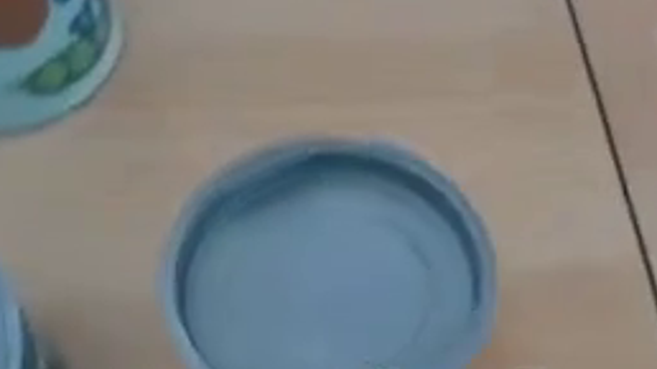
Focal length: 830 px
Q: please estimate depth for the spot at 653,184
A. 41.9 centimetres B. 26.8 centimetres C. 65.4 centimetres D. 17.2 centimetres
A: B. 26.8 centimetres
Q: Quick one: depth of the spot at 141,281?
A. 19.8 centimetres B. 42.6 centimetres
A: A. 19.8 centimetres
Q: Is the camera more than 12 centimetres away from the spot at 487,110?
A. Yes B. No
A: A. Yes
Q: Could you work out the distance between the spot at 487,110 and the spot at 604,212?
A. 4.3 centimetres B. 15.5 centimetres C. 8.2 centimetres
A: A. 4.3 centimetres
